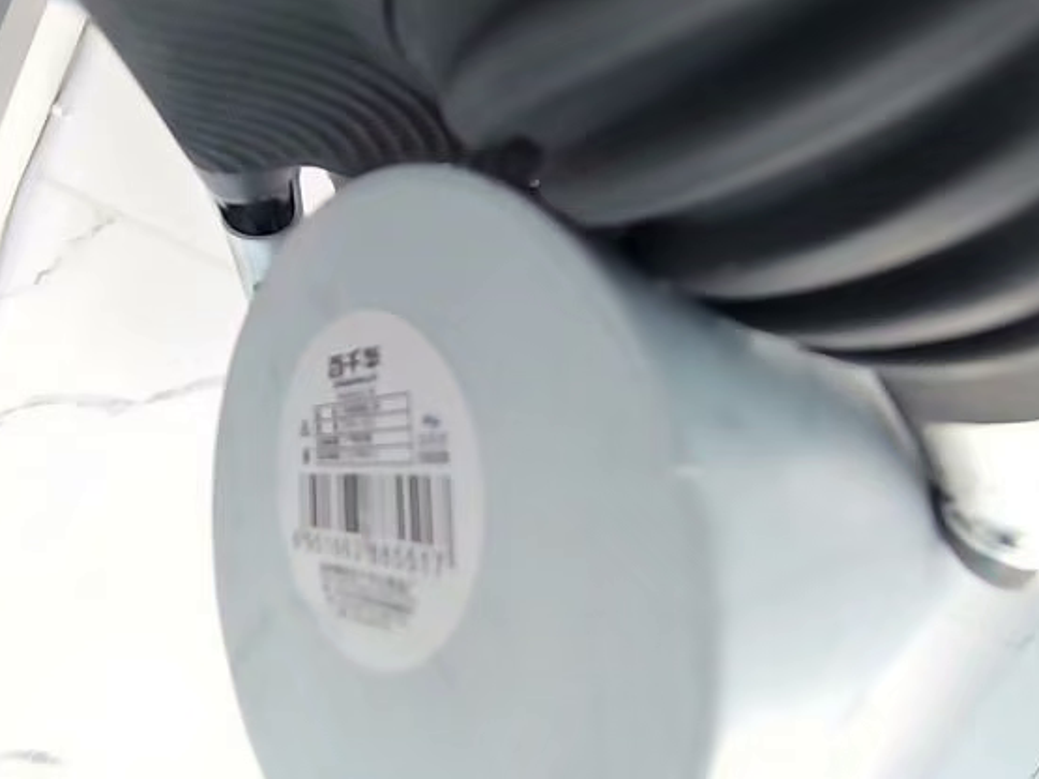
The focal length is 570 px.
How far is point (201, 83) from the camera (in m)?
0.074
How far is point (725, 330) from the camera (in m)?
0.064
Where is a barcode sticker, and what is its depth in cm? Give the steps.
Location: (380, 478)
Edges: (380, 313), (380, 669)
Size in pixels = 669 − 313 = 356 px
True size ≈ 4.6 cm
Distance = focal length × true size / size in pixels = 570 × 4.6 / 356 = 7.4 cm
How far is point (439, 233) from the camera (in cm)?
6.8
